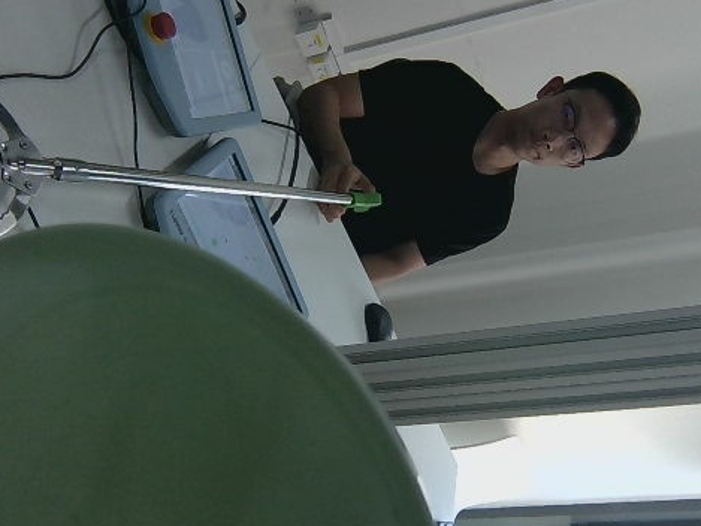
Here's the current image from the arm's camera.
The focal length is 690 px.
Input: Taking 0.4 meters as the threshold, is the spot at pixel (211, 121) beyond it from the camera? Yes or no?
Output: yes
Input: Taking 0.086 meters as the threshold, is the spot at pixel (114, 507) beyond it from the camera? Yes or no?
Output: yes
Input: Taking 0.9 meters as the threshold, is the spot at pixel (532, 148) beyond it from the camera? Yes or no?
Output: yes
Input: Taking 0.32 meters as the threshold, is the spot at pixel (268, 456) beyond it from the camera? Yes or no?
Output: no
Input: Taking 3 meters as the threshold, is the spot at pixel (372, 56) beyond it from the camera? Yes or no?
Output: no
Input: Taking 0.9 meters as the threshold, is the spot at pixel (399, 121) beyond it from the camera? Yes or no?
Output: yes
